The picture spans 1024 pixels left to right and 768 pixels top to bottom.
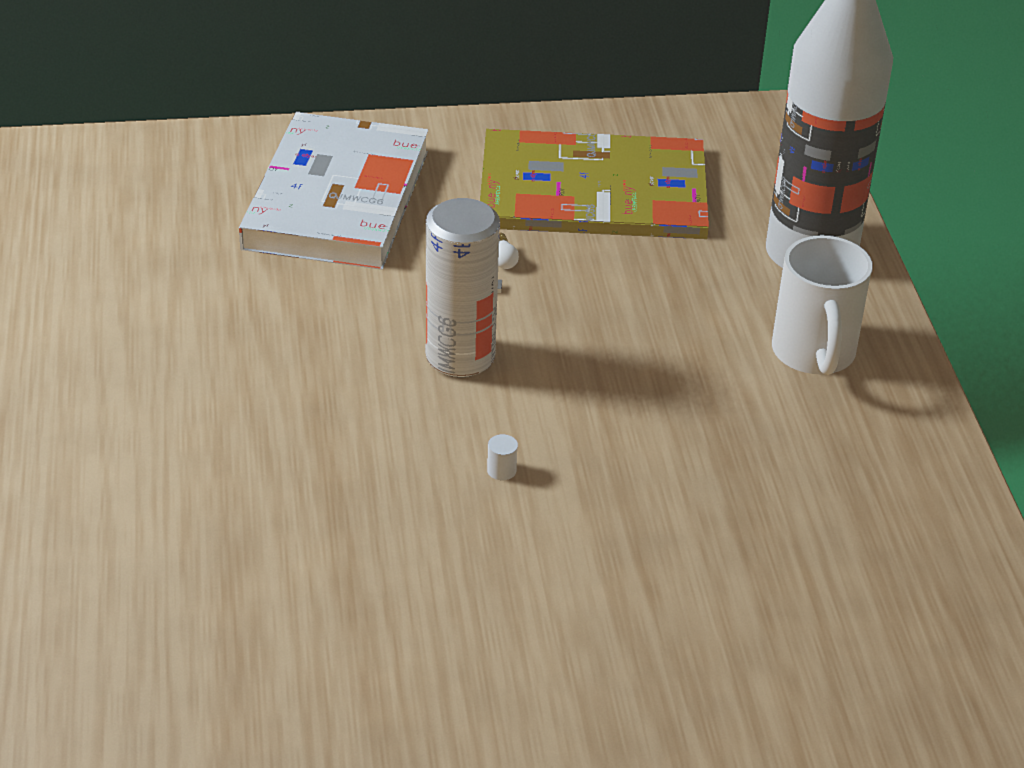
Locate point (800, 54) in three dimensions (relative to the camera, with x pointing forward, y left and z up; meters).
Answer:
(1.519, -0.219, 0.250)

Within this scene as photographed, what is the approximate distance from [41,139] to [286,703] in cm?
68.0

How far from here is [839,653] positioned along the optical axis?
1.315 meters

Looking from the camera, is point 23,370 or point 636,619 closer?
point 636,619

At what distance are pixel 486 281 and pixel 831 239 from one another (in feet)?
0.893

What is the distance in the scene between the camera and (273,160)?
5.522ft

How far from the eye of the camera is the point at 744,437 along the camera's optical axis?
57.98 inches

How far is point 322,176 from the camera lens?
5.471ft

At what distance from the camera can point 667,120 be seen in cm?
179.1

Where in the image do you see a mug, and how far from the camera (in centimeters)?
(819, 311), 149.1 centimeters

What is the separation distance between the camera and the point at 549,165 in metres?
1.709

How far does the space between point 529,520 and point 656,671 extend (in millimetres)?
159

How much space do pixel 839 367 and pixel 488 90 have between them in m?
0.664

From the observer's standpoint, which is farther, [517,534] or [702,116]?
[702,116]

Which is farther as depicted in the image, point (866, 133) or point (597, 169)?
point (597, 169)

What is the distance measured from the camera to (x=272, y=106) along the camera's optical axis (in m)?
2.039

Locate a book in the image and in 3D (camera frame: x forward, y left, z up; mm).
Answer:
(335, 191), at (1652, 146, 159)

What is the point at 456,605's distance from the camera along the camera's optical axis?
52.60 inches

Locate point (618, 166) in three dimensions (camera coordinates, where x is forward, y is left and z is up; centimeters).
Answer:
(171.2, -9.1, 18.6)
